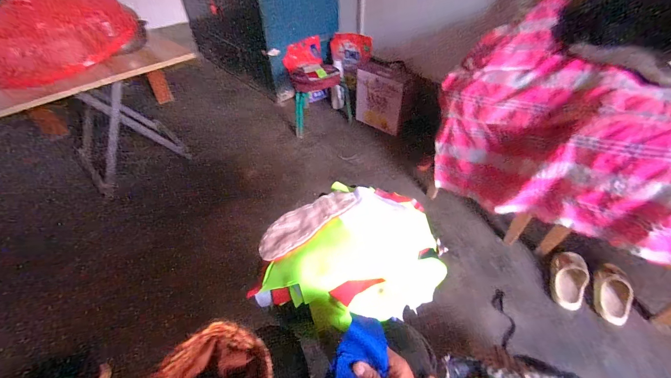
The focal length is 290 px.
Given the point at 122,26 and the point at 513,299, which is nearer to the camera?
the point at 513,299

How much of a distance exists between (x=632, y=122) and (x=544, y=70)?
0.258m

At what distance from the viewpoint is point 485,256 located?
1090 mm

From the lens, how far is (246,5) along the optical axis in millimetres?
1850

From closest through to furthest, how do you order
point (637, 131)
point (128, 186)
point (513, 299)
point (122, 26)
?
1. point (637, 131)
2. point (513, 299)
3. point (122, 26)
4. point (128, 186)

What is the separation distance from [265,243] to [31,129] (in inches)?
45.26

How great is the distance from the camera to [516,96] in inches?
33.59

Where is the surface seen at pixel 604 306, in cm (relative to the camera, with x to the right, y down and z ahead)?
(83.6, 36.6, 91.1)

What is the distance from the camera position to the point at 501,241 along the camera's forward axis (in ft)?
3.665

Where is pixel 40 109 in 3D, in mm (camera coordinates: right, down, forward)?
(-1090, -293, 1081)

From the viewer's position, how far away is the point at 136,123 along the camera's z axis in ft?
4.445

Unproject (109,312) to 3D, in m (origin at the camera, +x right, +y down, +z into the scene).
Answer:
(-0.941, 0.514, 1.222)

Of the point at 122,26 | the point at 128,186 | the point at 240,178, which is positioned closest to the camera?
the point at 122,26

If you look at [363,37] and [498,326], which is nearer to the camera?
[498,326]

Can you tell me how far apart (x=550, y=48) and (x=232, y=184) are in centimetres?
144.3

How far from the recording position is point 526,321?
945 mm

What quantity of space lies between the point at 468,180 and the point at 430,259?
1.944 ft

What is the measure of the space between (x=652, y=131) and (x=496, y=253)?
0.594 meters

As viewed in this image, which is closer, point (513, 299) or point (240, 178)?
point (513, 299)

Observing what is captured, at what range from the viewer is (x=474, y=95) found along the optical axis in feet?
3.039

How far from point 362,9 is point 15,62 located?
1537 millimetres

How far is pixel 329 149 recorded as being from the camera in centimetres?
166.6

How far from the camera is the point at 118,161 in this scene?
4.263ft
